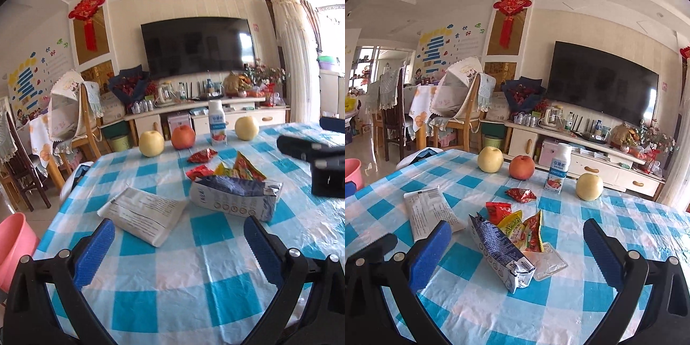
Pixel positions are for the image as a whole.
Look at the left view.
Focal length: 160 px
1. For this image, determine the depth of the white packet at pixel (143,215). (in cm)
Its depth is about 25.6 cm.
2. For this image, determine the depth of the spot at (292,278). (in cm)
Its depth is about 4.3 cm.
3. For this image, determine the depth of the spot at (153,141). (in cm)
Its depth is about 46.3 cm.
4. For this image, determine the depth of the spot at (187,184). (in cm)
Its depth is about 33.4 cm.
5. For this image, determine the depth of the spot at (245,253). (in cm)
Its depth is about 17.4 cm.
